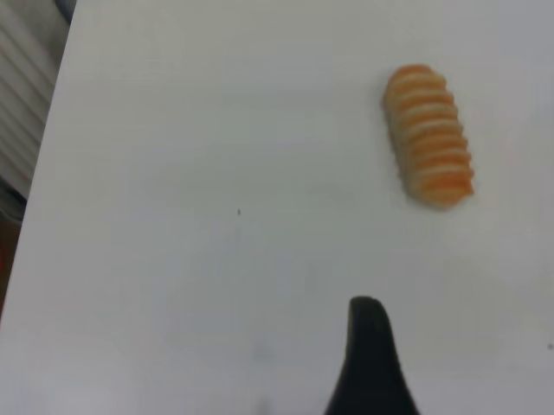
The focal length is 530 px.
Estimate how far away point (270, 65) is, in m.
0.572
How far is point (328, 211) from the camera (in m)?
0.506
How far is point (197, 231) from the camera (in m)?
0.502
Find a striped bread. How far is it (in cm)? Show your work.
Pixel: (429, 143)
Endpoints: (394, 146), (461, 127)
Size in the image = sqrt((461 - 394)^2 + (146 - 127)^2) = 70 px
Actual size: about 6.4 cm
Depth = focal length * actual size / size in the image = 530 * 6.4 / 70 = 48.5 cm
